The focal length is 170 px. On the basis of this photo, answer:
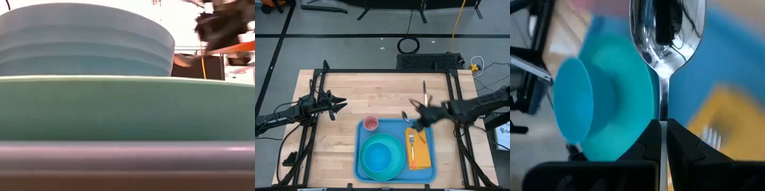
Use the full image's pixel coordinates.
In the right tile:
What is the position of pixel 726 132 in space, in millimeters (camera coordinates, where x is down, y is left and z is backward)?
(47, -112, -211)

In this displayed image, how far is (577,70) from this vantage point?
1.073 ft

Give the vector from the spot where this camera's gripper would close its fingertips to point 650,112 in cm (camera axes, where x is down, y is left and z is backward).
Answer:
(0.9, -0.6, -17.1)

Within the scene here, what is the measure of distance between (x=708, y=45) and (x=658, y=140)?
192 mm

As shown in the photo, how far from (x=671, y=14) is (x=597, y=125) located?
24.3 cm

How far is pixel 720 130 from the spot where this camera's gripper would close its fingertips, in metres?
0.144

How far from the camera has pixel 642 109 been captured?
298 millimetres

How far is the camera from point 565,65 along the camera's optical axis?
332 mm

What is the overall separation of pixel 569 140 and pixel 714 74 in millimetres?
269

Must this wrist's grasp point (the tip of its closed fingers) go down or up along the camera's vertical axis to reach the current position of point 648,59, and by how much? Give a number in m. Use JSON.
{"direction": "up", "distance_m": 0.041}

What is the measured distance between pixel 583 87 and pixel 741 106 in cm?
27.7

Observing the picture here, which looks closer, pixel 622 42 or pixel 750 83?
pixel 750 83

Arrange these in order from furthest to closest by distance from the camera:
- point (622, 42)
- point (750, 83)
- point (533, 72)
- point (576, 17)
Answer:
point (533, 72)
point (576, 17)
point (622, 42)
point (750, 83)

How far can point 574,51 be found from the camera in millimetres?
486

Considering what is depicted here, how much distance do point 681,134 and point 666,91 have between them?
0.031 meters

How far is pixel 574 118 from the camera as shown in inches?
13.63

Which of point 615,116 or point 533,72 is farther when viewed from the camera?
point 533,72

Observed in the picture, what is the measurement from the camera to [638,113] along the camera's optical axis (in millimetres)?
307

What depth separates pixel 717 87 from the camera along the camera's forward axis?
217 millimetres

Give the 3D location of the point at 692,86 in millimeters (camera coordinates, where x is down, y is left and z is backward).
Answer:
(-12, -79, -240)

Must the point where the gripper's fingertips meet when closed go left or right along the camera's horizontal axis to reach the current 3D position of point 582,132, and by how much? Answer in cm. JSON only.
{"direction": "left", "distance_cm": 11.6}

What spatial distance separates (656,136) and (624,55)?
0.862 feet

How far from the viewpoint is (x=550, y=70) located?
60.4 cm

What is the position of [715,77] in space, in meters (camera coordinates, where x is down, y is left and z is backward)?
(-0.023, -0.101, -0.218)

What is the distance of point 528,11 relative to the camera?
1.743 ft

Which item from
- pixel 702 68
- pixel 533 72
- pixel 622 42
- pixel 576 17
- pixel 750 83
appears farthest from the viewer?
pixel 533 72

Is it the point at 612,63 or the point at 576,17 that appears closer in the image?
the point at 612,63
